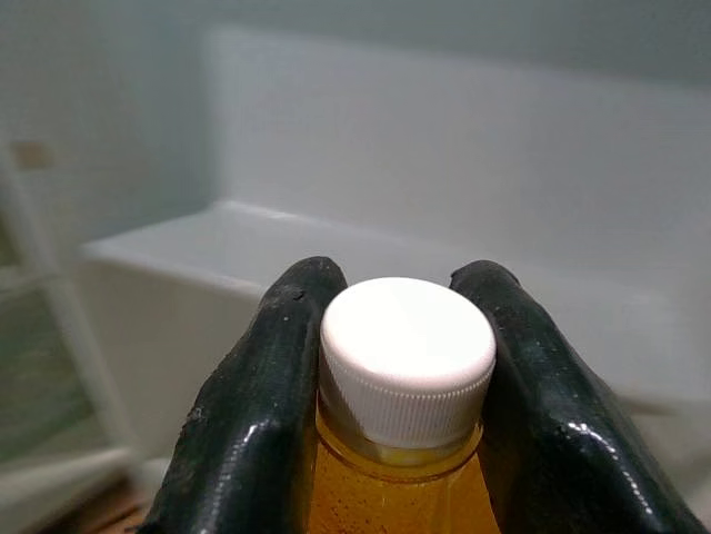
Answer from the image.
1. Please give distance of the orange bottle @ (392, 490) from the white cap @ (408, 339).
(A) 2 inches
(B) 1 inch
(B) 1 inch
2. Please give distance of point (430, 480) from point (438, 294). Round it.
1 inch.
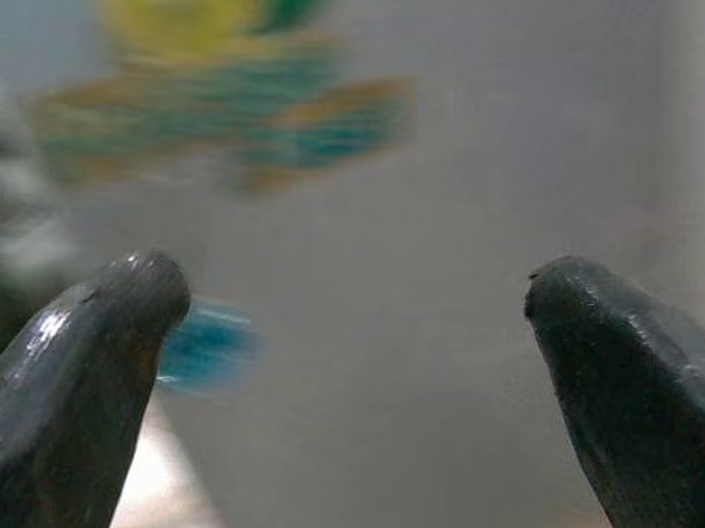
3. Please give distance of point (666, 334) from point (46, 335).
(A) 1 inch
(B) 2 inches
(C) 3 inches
(C) 3 inches
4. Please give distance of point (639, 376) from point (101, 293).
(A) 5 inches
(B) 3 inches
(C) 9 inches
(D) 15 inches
(B) 3 inches
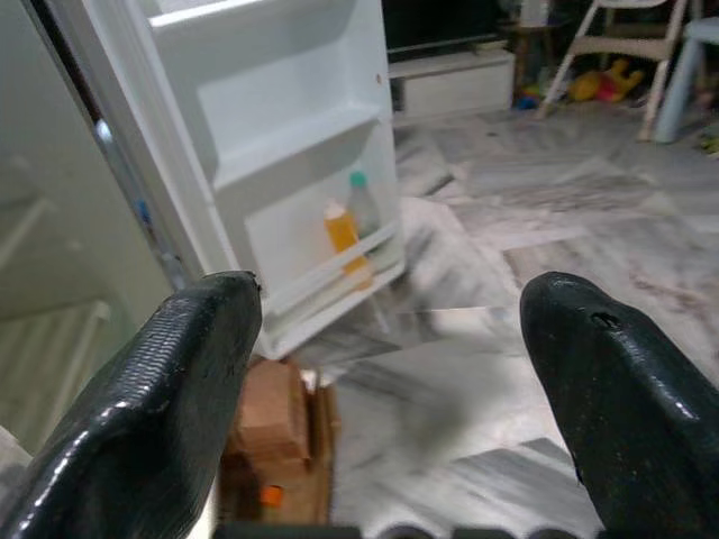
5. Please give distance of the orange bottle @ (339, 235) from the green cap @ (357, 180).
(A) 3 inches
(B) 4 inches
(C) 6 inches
(B) 4 inches
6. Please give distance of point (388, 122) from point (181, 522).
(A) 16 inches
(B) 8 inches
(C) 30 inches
(C) 30 inches
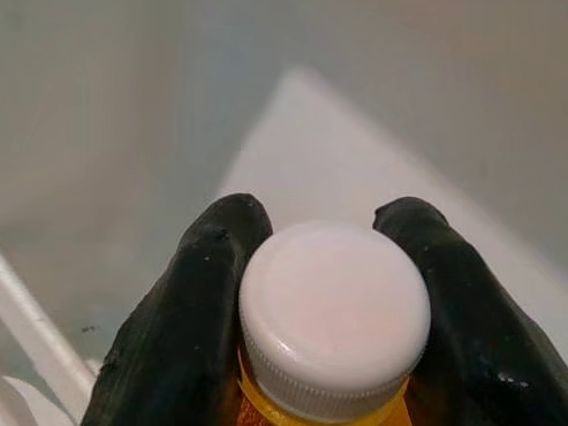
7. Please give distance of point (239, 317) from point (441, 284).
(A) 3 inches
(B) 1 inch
(B) 1 inch
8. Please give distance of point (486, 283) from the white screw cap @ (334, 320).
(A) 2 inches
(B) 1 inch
(B) 1 inch
